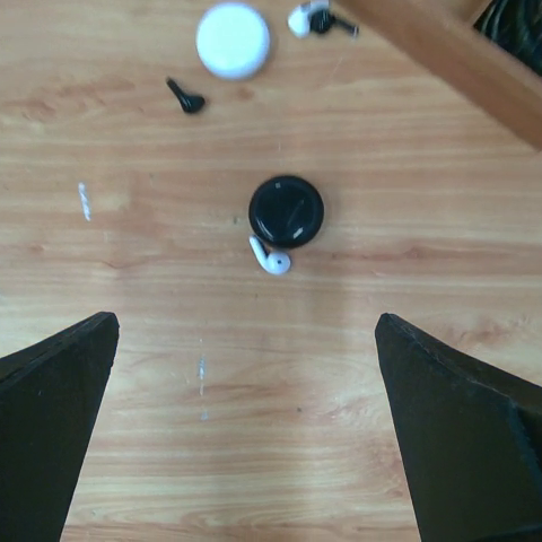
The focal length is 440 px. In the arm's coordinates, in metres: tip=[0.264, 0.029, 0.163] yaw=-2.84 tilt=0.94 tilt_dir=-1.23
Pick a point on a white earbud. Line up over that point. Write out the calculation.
White earbud: at (276, 262)
Where the gripper would land: (265, 312)
Offset right in the image ≈ 0.007 m
Offset up in the image ≈ 0.033 m
Image right, in the arm's axes = (cos(yaw), sin(yaw)) = (cos(-2.84), sin(-2.84)) = (-0.955, -0.297)
Image up, in the arm's axes = (-sin(yaw), cos(yaw)) = (0.297, -0.955)
Move = offset right · image right + offset up · image up = 0.007 · (-0.955, -0.297) + 0.033 · (0.297, -0.955) = (0.003, -0.034) m
Goal = tip + move = (0.264, 0.029) + (0.003, -0.034) = (0.267, -0.005) m
Length of the move = √(0.003² + (-0.034)²) = 0.034 m
Lined up to begin with (within 0.02 m)? 0.034 ≥ 0.02, so no
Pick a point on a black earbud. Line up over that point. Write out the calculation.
Black earbud: at (324, 19)
Where the gripper would land: (265, 312)
Offset right in the image ≈ 0.040 m
Offset up in the image ≈ 0.199 m
Image right, in the arm's axes = (cos(yaw), sin(yaw)) = (cos(-2.84), sin(-2.84)) = (-0.955, -0.297)
Image up, in the arm's axes = (-sin(yaw), cos(yaw)) = (0.297, -0.955)
Move = offset right · image right + offset up · image up = 0.040 · (-0.955, -0.297) + 0.199 · (0.297, -0.955) = (0.021, -0.202) m
Goal = tip + move = (0.264, 0.029) + (0.021, -0.202) = (0.285, -0.173) m
Length of the move = √(0.021² + (-0.202)²) = 0.203 m
Lined up to begin with (within 0.02 m)? 0.203 ≥ 0.02, so no
